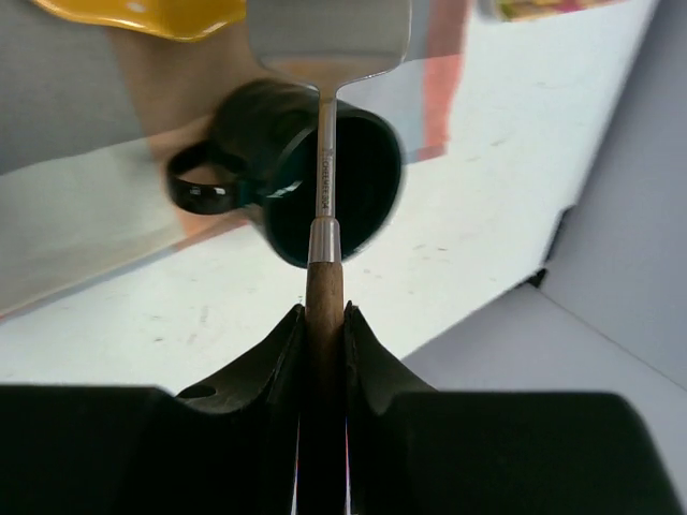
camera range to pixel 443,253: 48.4 centimeters
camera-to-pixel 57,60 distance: 18.8 centimeters
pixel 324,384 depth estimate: 11.0 centimeters
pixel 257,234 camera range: 31.1 centimeters
